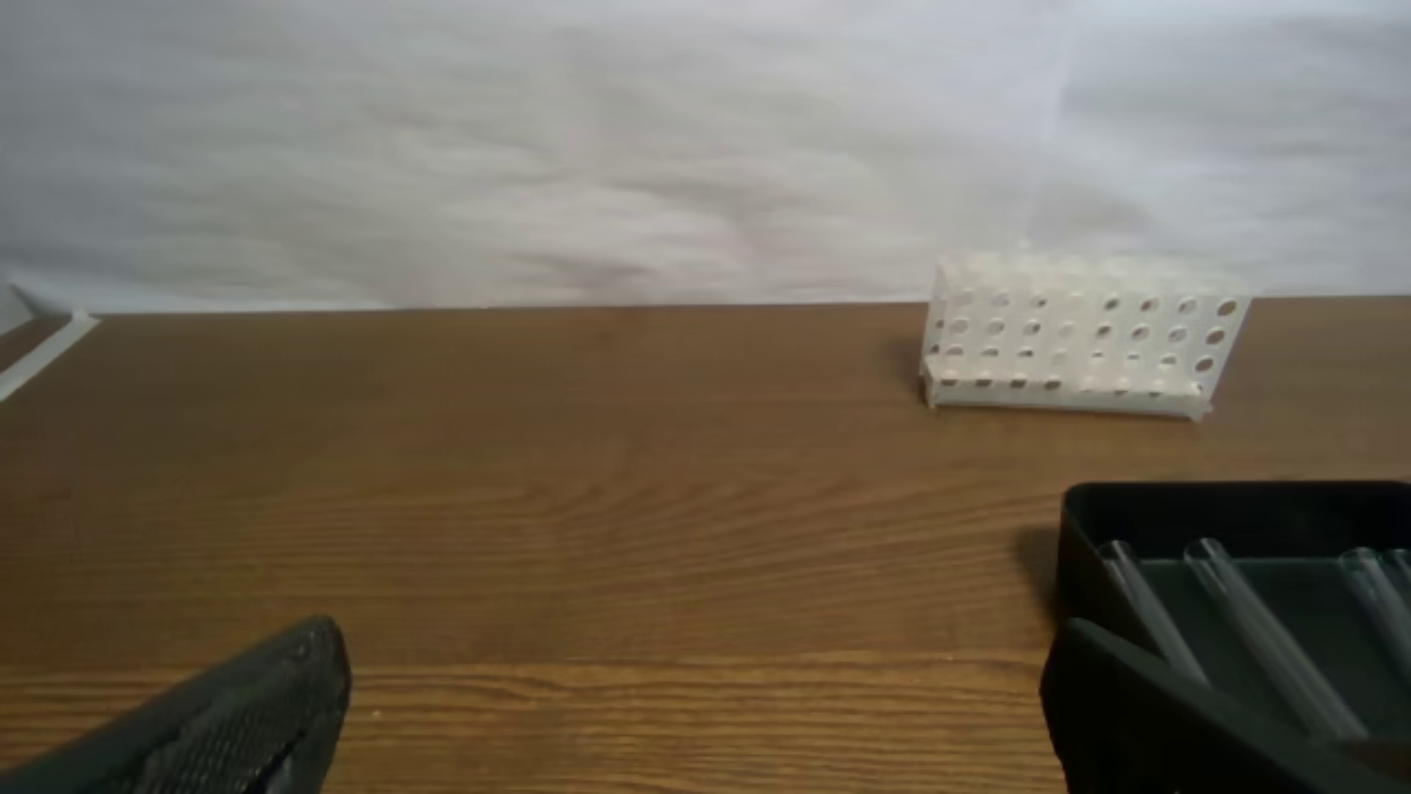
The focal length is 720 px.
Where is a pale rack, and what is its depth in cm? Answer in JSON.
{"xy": [1061, 331], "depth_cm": 45.2}
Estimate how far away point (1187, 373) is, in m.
0.461
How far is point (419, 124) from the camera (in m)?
0.561
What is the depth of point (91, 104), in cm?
55.4
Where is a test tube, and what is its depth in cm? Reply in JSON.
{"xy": [1315, 702], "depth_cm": 27.9}
